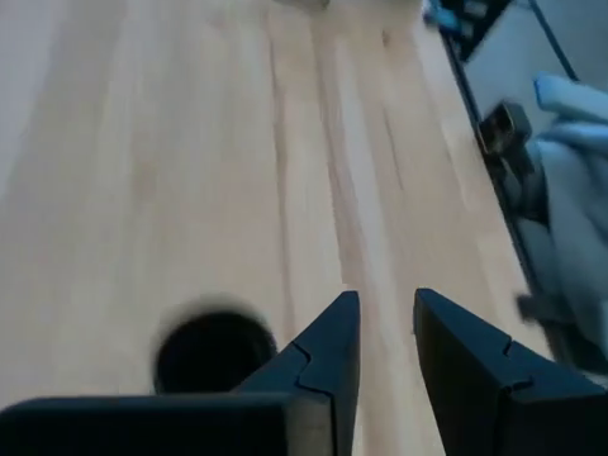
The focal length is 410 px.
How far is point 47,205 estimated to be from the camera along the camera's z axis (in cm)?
30.3

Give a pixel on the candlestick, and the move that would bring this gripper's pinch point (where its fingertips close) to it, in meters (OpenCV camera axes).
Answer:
[208, 351], offset (-0.083, 0.061, 0.168)

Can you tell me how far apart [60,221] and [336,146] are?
23.6 cm

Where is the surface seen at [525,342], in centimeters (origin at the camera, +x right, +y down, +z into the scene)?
(19.3, 10.0, 33.8)

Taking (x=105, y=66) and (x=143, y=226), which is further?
(x=105, y=66)

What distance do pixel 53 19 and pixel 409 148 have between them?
0.353m

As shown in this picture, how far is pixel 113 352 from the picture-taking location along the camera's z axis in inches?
10.41

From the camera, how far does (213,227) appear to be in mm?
325

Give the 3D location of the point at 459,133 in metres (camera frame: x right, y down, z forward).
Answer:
(0.180, -0.110, 0.461)

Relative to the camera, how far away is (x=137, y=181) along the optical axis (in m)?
0.329

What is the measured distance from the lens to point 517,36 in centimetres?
218.4

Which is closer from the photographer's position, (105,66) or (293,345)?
(293,345)

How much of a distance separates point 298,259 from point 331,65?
0.820 feet

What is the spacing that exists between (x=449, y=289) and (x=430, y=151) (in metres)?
0.160

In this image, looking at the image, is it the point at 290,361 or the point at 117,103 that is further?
the point at 117,103

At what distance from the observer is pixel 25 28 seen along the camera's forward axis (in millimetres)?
378

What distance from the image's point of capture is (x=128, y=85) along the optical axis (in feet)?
1.230

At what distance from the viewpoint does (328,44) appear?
480 millimetres
